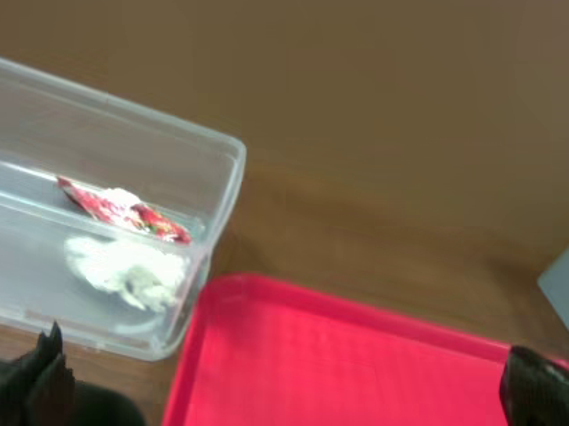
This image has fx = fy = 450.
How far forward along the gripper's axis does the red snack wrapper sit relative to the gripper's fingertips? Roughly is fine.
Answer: 0.30 metres.
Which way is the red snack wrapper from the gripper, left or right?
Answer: Left.
